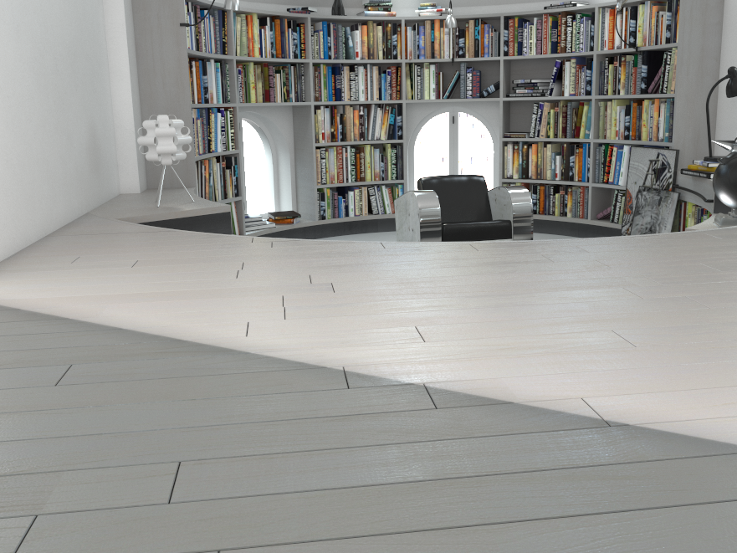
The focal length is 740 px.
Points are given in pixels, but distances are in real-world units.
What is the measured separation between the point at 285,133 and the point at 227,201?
1285mm

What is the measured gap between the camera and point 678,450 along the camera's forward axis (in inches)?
47.7

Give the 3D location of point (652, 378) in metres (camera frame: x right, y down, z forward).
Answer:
(0.58, 0.21, 1.52)

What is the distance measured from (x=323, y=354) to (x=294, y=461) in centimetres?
52

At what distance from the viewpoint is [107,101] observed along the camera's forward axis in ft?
15.6

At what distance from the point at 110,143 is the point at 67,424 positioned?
377 centimetres

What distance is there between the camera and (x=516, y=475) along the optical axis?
3.76ft

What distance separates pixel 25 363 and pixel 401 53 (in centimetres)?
589

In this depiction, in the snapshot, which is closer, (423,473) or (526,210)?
(423,473)

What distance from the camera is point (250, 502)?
1.09 meters

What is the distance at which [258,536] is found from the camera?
1.01 meters

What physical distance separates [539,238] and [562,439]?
18.7ft

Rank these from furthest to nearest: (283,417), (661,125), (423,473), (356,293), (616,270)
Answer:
1. (661,125)
2. (616,270)
3. (356,293)
4. (283,417)
5. (423,473)

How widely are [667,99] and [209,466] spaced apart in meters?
5.57

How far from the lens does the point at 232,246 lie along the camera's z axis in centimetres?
306

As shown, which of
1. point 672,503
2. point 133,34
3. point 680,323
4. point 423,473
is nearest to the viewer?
point 672,503

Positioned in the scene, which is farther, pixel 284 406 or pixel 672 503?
pixel 284 406

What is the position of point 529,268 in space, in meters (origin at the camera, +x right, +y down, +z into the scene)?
(0.55, -0.03, 2.52)

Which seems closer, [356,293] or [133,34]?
[356,293]

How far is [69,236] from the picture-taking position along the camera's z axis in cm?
340

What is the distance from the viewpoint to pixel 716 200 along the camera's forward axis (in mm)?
4677

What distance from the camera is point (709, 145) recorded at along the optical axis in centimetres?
520

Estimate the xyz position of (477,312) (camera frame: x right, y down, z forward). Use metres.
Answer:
(0.30, 0.10, 2.02)
